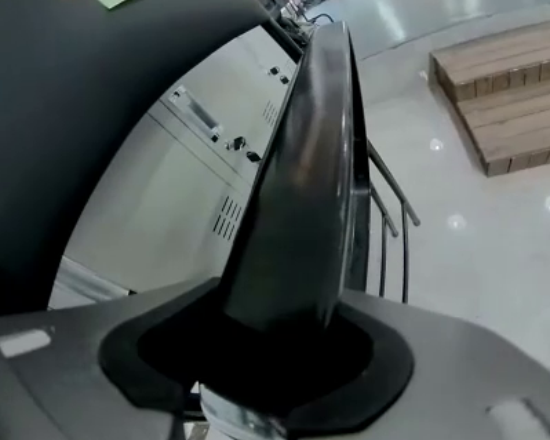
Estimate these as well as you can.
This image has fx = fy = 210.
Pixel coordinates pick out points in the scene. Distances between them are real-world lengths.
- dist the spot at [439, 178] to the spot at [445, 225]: 20.4 centimeters
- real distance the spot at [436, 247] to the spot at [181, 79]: 85.8 centimeters
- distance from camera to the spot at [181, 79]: 26.1 centimeters
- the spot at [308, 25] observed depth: 109.7 centimeters
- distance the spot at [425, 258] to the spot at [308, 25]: 160.5 centimeters
